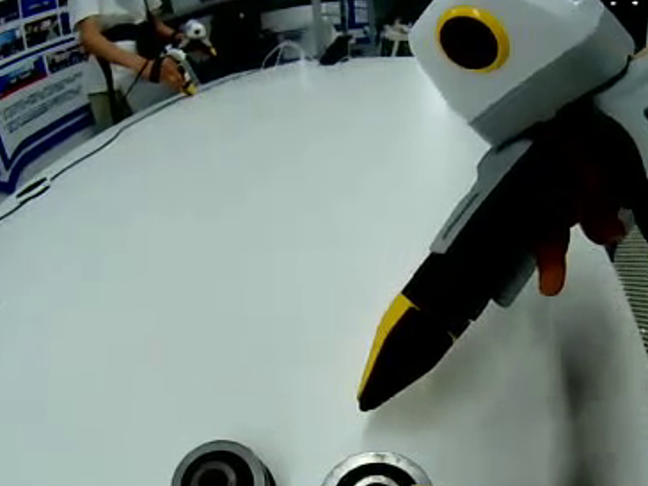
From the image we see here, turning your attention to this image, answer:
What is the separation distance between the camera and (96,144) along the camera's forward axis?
84.8 cm

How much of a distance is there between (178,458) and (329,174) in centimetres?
29.3

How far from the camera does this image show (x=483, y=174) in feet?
0.518

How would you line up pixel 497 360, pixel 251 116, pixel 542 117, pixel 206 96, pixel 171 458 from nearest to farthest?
1. pixel 542 117
2. pixel 171 458
3. pixel 497 360
4. pixel 251 116
5. pixel 206 96

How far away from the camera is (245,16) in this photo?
8.037 ft

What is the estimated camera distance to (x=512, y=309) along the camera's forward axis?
0.636 feet

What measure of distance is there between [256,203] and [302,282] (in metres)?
0.132

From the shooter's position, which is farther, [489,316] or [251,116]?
[251,116]

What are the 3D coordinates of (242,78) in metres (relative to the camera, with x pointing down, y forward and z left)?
(-0.605, 1.262, 0.304)

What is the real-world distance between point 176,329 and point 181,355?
0.96 inches

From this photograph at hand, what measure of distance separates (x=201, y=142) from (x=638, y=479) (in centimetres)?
63.3

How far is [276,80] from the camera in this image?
1062 millimetres

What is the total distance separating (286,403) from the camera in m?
0.164

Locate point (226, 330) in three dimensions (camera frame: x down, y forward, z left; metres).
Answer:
(0.049, 0.211, 0.058)

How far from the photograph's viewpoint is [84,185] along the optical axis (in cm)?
55.0

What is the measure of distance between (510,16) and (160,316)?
0.246 meters

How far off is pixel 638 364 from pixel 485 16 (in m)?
0.188

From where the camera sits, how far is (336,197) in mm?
331

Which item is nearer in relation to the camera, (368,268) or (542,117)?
(542,117)

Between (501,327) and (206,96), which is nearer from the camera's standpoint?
(501,327)

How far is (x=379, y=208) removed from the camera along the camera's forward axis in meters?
0.305

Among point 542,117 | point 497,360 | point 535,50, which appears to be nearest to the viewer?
point 535,50

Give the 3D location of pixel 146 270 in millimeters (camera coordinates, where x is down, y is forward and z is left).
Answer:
(16, 281, 144)
